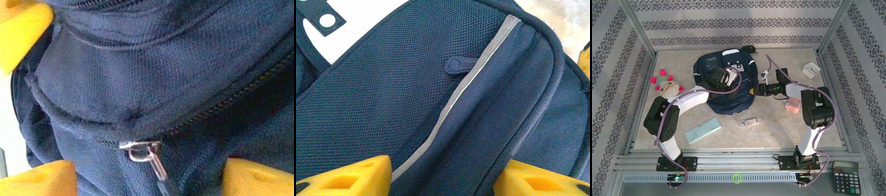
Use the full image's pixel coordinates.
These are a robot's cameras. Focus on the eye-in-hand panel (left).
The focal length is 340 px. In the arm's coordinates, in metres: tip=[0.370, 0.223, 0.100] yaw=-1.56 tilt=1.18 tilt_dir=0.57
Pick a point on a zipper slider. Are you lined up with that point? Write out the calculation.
Zipper slider: pixel (140, 151)
Spot straight below the gripper: (149, 177)
Offset right in the picture ≈ 0.002 m
Offset up in the picture ≈ 0.007 m
Picture right, in the arm's axes = (cos(yaw), sin(yaw)) = (cos(-1.56), sin(-1.56)) = (0.011, -1.000)
Picture up, in the arm's axes = (-sin(yaw), cos(yaw)) = (1.000, 0.011)
Move = offset right · picture right + offset up · picture up = 0.002 · (0.011, -1.000) + 0.007 · (1.000, 0.011) = (0.007, -0.002) m
Target = tip + move = (0.370, 0.223) + (0.007, -0.002) = (0.377, 0.221) m
Length of the move = √(0.007² + (-0.002)²) = 0.007 m
Lined up (within 0.02 m)? 0.007 < 0.02, so yes
